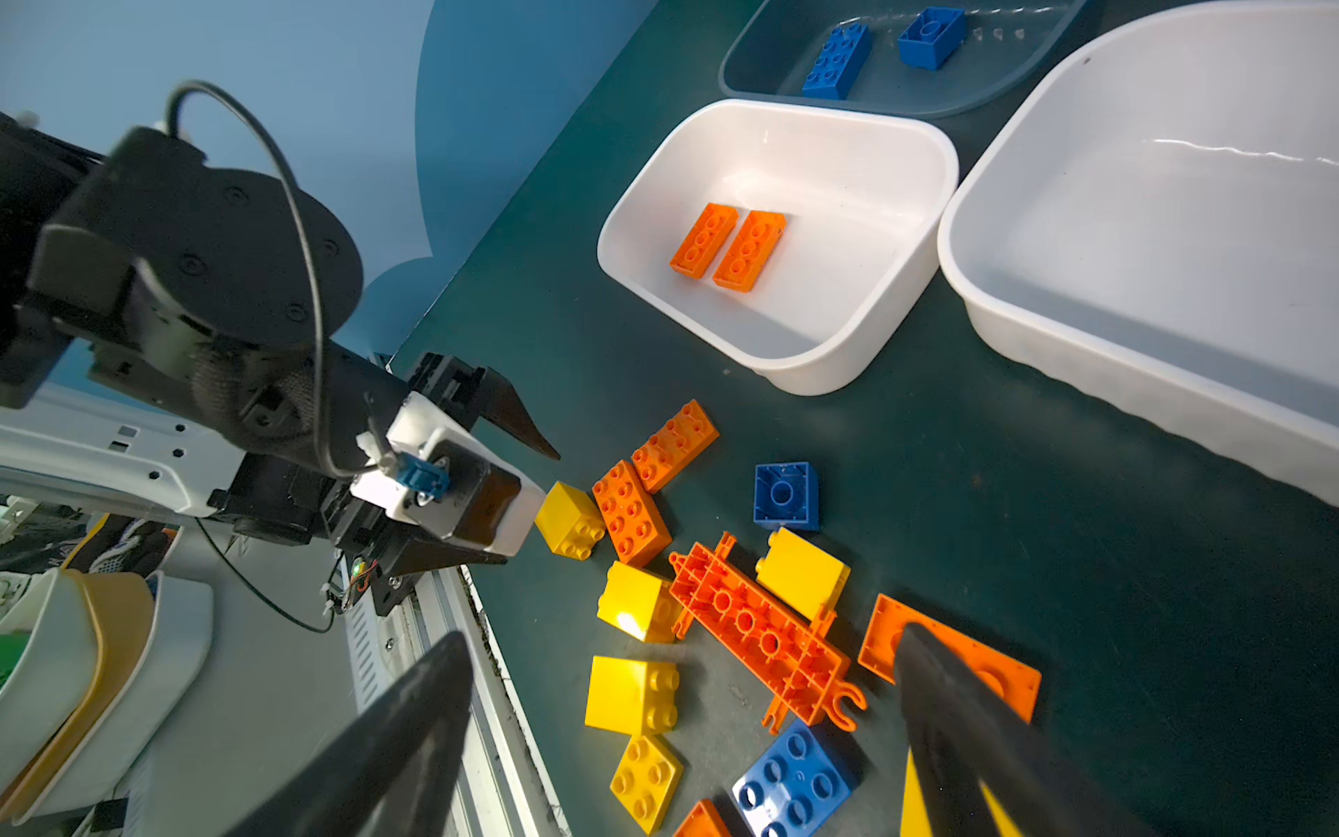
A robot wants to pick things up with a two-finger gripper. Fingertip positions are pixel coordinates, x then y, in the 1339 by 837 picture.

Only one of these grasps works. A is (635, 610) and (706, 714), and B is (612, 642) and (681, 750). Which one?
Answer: B

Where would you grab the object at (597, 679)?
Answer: [[638, 753], [647, 638]]

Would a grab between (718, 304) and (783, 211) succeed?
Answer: Yes

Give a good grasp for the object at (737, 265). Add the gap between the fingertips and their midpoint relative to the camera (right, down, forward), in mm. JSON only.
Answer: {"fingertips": [[710, 294], [796, 219]], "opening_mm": 85, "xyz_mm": [64, -96, 374]}

